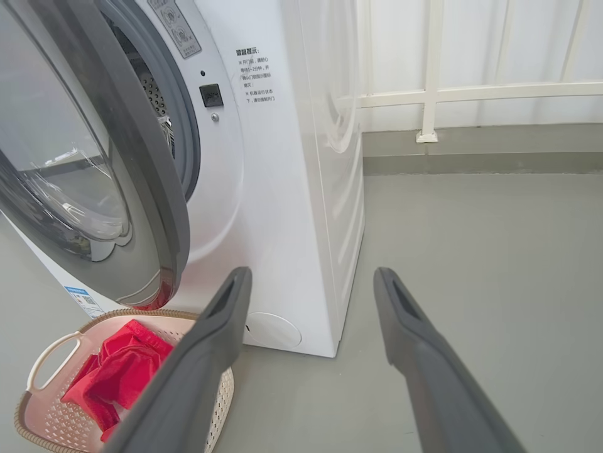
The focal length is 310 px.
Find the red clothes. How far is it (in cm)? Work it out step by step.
Pixel: (118, 371)
Edges: (87, 413), (149, 329)
Span in pixels = √((149 - 87)² + (413 - 329)²) = 104 px
Physical span ≈ 14.1 cm
Depth = focal length · physical span / span in pixels = 310 · 14.1 / 104 = 42.0 cm
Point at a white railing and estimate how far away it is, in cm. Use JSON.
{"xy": [434, 94], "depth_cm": 91.0}
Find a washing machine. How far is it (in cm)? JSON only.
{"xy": [291, 189], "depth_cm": 32.2}
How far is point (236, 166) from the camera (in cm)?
34.0
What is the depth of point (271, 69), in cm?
25.9
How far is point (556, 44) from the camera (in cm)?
80.6
